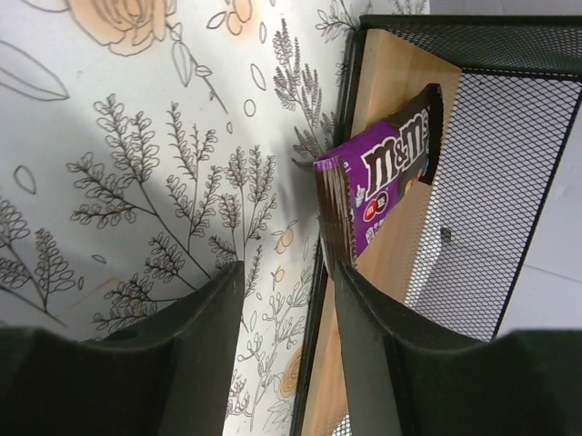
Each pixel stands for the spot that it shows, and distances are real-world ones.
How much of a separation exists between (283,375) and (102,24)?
0.661 ft

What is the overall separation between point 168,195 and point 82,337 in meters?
0.05

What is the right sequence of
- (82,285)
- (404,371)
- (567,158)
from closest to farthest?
(404,371) < (82,285) < (567,158)

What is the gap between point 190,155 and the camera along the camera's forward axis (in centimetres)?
11.6

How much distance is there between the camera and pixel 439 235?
467 millimetres

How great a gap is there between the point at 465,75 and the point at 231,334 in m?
0.27

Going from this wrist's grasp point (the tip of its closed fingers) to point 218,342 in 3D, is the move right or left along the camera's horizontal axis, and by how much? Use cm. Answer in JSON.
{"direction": "left", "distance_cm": 1.9}

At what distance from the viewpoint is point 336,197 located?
0.15 m

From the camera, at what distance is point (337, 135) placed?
186 millimetres

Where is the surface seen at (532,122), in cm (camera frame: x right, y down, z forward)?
(19.0, -7.9, 27.8)

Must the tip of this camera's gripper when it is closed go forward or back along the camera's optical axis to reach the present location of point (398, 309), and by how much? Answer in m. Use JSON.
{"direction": "back", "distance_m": 0.057}

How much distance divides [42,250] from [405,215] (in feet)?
0.76

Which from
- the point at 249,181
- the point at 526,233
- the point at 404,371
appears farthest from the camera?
the point at 526,233

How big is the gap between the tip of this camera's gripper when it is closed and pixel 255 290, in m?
0.03

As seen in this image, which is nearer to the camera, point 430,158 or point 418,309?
point 430,158

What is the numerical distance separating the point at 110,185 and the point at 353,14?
0.14m

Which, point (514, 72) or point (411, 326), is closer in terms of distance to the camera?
point (411, 326)

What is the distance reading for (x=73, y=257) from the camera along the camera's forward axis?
0.10m

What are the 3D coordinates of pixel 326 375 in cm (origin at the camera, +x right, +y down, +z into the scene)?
(2.3, 10.2, 23.7)

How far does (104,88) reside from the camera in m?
0.09

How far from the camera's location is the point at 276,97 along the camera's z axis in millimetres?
141

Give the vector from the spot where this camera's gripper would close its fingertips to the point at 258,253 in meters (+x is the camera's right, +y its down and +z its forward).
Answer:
(-0.013, -0.005, 0.014)

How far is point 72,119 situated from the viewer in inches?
3.37

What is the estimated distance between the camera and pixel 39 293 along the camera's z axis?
0.300ft

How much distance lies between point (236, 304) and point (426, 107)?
0.15m

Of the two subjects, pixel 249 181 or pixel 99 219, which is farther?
pixel 249 181

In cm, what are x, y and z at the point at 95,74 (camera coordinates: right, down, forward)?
(-4.8, -3.6, 8.7)
